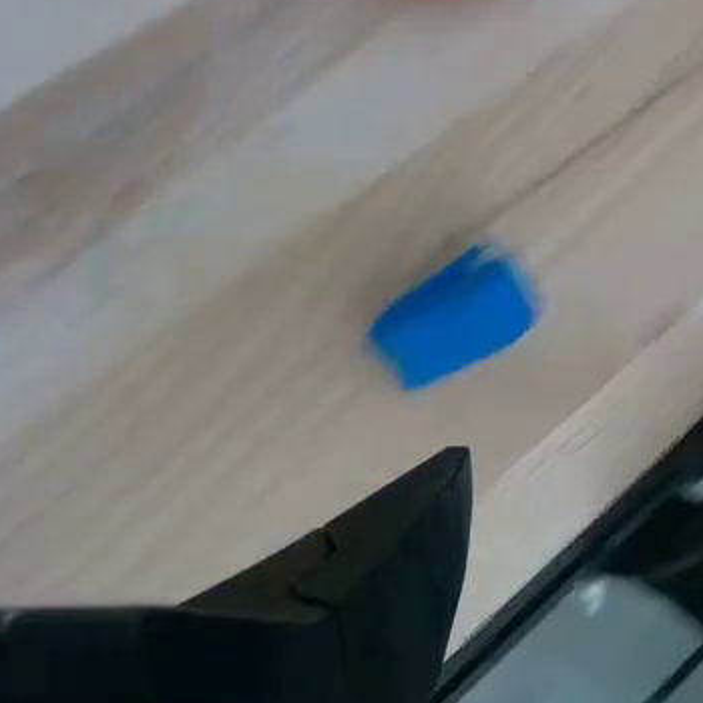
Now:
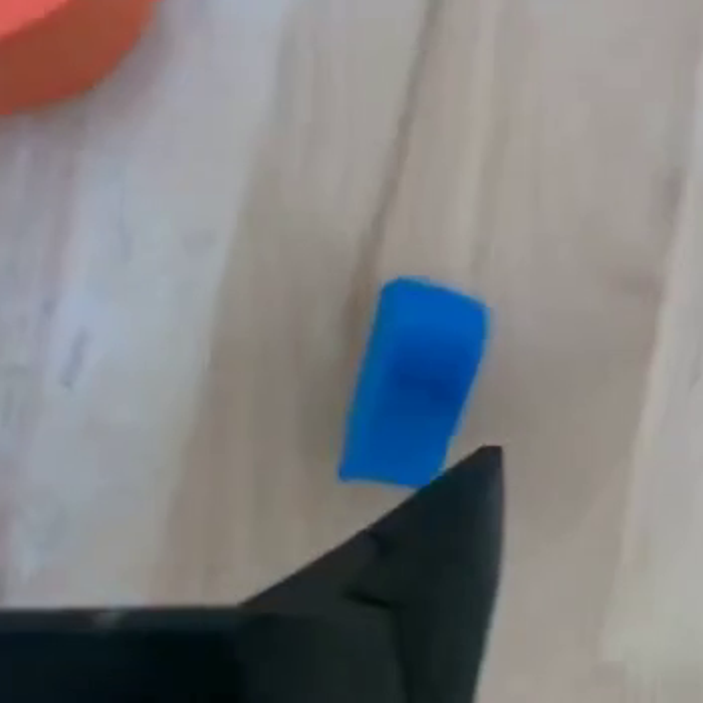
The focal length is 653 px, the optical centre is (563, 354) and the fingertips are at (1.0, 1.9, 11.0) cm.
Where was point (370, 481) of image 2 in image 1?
[386, 357]
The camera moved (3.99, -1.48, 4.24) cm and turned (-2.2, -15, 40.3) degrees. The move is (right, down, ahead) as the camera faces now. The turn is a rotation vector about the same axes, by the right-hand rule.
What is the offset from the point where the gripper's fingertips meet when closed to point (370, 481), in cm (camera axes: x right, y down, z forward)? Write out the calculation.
In image 1: (386, 357)
Lens distortion: small
Without the rotation = (386, 357) rotated by (2.2, 15, -40.3) degrees = (582, 387)
Parallax in x = 582 - 370 = 212 px
Pixels from centre = 582 - 563 = 19 px
Depth = (focal length * move right - pixels from centre * move ahead) / parallax = (653 * 3.99 - 19 * 4.24) / 212 = (2605.47 - 80.56) / 212 = 2524.91 / 212 = 11.9 cm
Right of the camera = (x - centre x) * depth / focal length = (370 - 563) * 11.9 / 653 = -3.5 cm
Down from the camera = (y - centre y) * depth / focal length = (481 - 354) * 11.9 / 653 = 2.3 cm
From the fingertips = (right, down, depth) - fingertips = (-3.5, 2.3, 11.9) - (1.0, 1.9, 11.0) = (-4.5, 0.4, 0.9) cm
Would closing now pinch that exact spot? maybe
